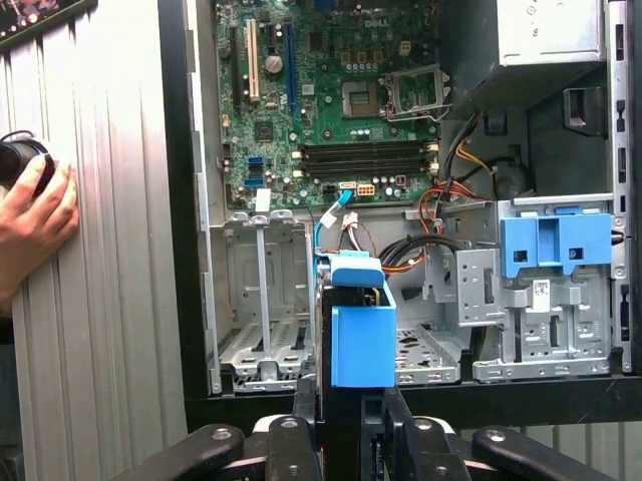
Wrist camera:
By what amount is the motherboard near (x=341, y=90) deeper than the disk near (x=361, y=336)?
Roughly 0.323 metres
Any idea how far the motherboard near (x=341, y=90) is from the disk near (x=361, y=336)?
Roughly 0.381 metres
What distance is point (x=29, y=432) from the camera at?
Roughly 0.481 metres
Please report the distance between the lens and point (x=367, y=158).
Roughly 0.445 metres
Say whether point (x=123, y=142) sits closer to the lens than point (x=617, y=206) does. Yes or no?
No
Depth of point (x=238, y=267) from the viewer?
Roughly 0.468 metres
Estimate how far point (x=367, y=158) lies from point (x=238, y=267) in the physical scene.
Roughly 0.195 metres
Order point (x=619, y=117) and point (x=18, y=96) by distance to the camera: which is closest?
Point (x=619, y=117)
